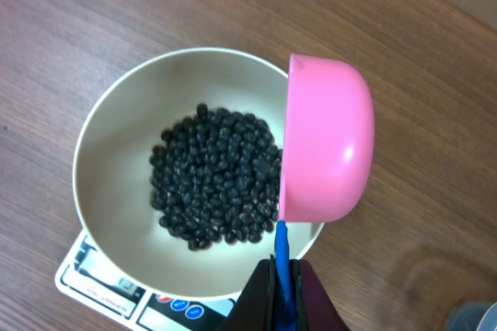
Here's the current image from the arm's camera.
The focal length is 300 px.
If this photo were mirrored side-to-side, on which side of centre would the white scale at (90,280) be: right or left?
=> Right.
Relative to the white scale at (90,280), is steering to the right a move toward or away from it?
=> Away from.
